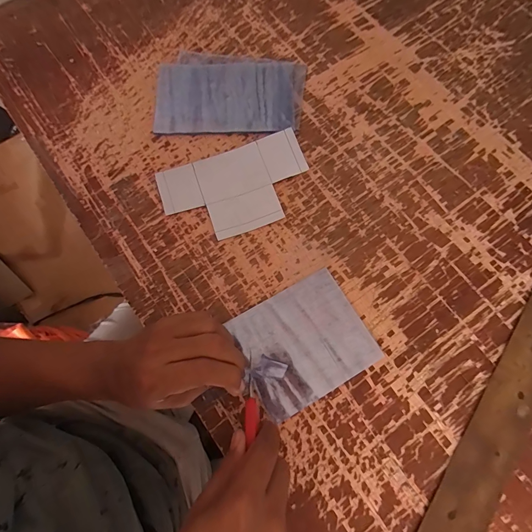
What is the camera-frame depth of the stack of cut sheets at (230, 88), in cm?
41.6
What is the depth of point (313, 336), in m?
0.325
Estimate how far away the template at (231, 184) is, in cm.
37.5
